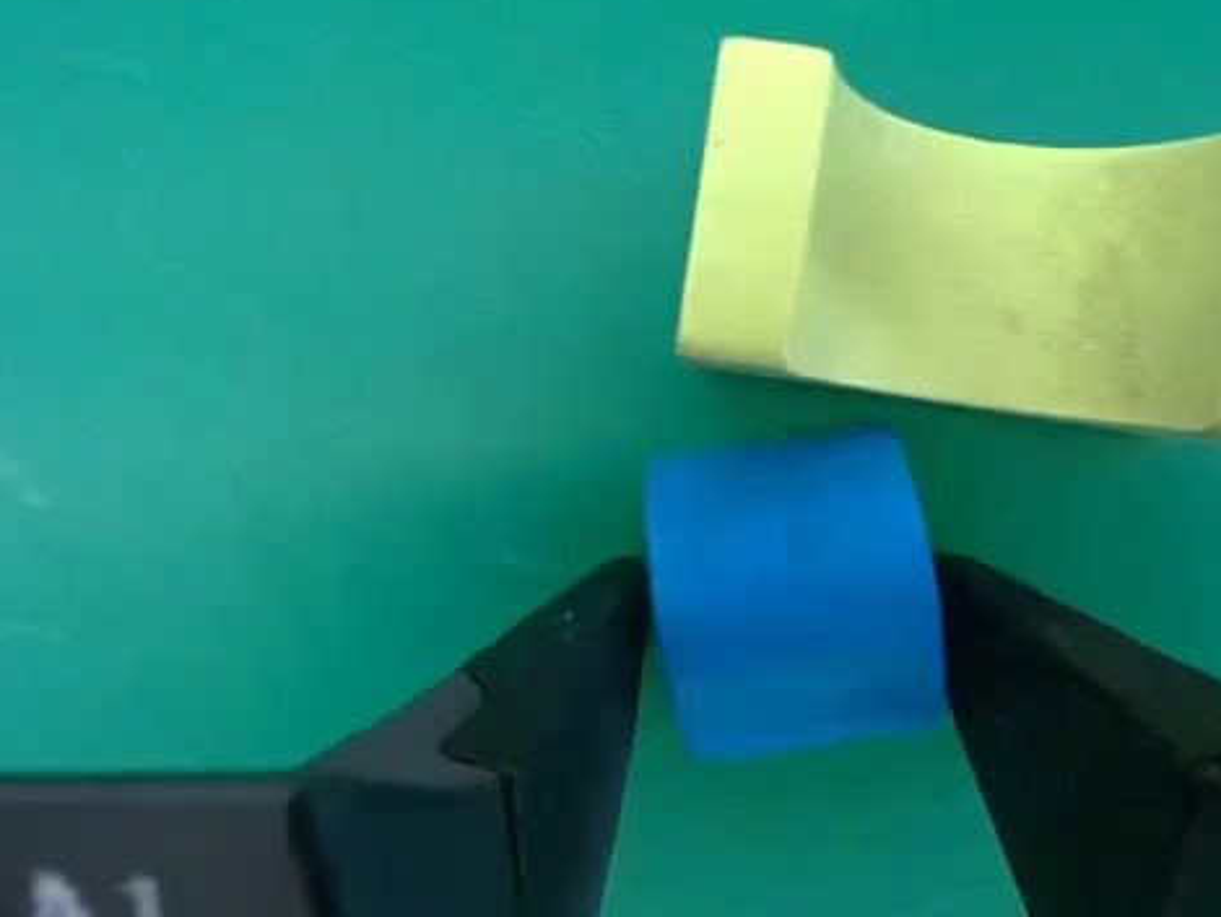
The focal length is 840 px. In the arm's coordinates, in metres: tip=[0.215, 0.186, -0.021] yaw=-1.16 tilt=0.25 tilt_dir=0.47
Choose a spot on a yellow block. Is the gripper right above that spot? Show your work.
Yellow block: at (1032, 242)
Spot straight below the gripper: (788, 604)
Gap right in the image ≈ 0.025 m
Gap up in the image ≈ 0.044 m
Image right, in the arm's axes = (cos(yaw), sin(yaw)) = (cos(-1.16), sin(-1.16)) = (0.399, -0.917)
Image up, in the arm's axes = (-sin(yaw), cos(yaw)) = (0.917, 0.399)
Move = gap right × image right + gap up × image up = 0.025 × (0.399, -0.917) + 0.044 × (0.917, 0.399) = (0.050, -0.005) m
New position = tip + move = (0.215, 0.186) + (0.050, -0.005) = (0.265, 0.181) m
Length of the move = √(0.050² + (-0.005)²) = 0.050 m
Lined up (within 0.02 m)? 0.050 ≥ 0.02, so no
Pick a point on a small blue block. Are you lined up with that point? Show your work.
Small blue block: at (798, 593)
Spot straight below the gripper: (788, 604)
Gap right in the image ≈ -0.001 m
Gap up in the image ≈ 0.009 m
Image right, in the arm's axes = (cos(yaw), sin(yaw)) = (cos(-1.16), sin(-1.16)) = (0.399, -0.917)
Image up, in the arm's axes = (-sin(yaw), cos(yaw)) = (0.917, 0.399)
Move = gap right × image right + gap up × image up = -0.001 × (0.399, -0.917) + 0.009 × (0.917, 0.399) = (0.008, 0.005) m
New position = tip + move = (0.215, 0.186) + (0.008, 0.005) = (0.223, 0.191) m
Length of the move = √(0.008² + 0.005²) = 0.009 m
Lined up (within 0.02 m)? 0.009 < 0.02, so yes
